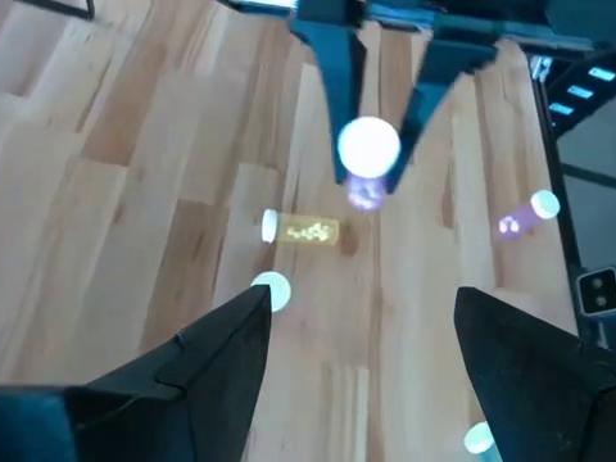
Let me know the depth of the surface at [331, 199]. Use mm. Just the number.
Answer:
396
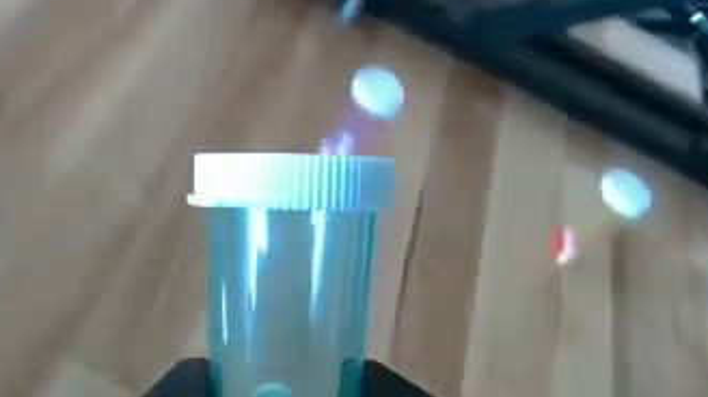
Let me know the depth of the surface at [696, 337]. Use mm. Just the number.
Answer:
460
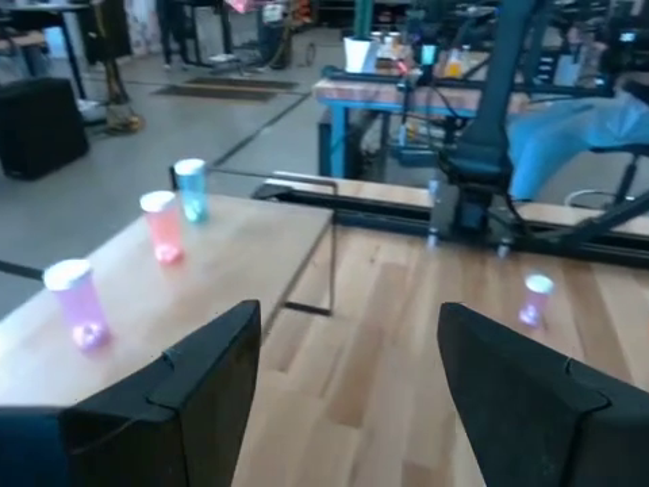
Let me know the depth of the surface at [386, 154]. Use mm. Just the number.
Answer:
2788
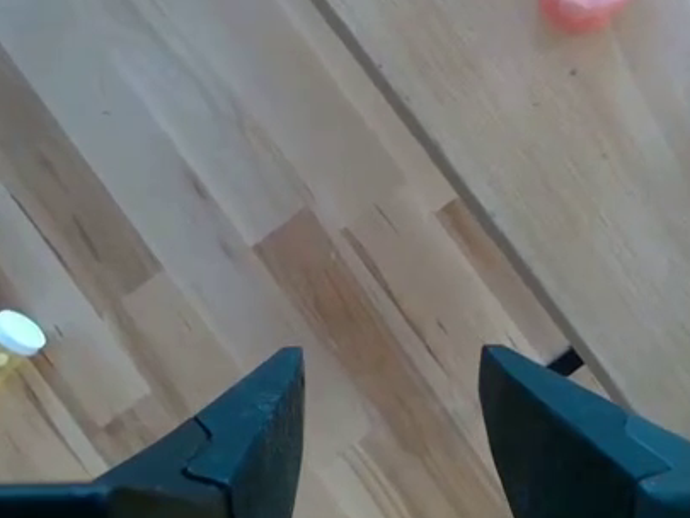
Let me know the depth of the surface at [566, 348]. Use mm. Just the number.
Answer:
297
